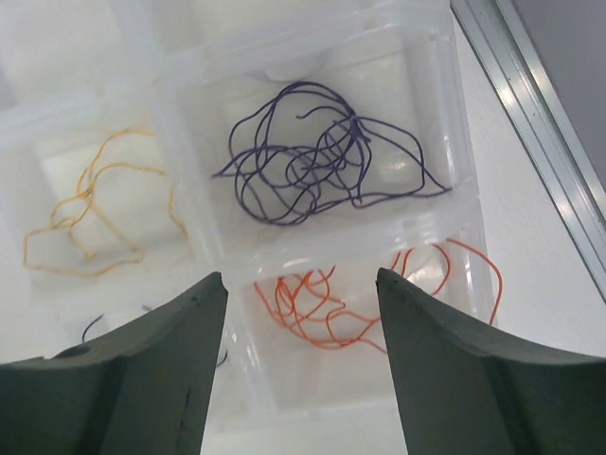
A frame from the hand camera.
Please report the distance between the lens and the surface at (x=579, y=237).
Approximately 11.6 in.
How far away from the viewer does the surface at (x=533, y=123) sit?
Close to 11.1 in.
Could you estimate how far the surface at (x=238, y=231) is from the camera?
Looks like 10.0 in.
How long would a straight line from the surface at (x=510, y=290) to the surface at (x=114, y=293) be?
I get 12.1 in.
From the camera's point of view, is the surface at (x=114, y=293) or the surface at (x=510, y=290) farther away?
The surface at (x=510, y=290) is farther.
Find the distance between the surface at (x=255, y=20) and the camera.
It's about 10.4 in away.
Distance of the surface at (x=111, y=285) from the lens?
It's about 10.1 in away.
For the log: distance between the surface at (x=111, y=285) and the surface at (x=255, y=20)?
Straight line: 8.5 in.
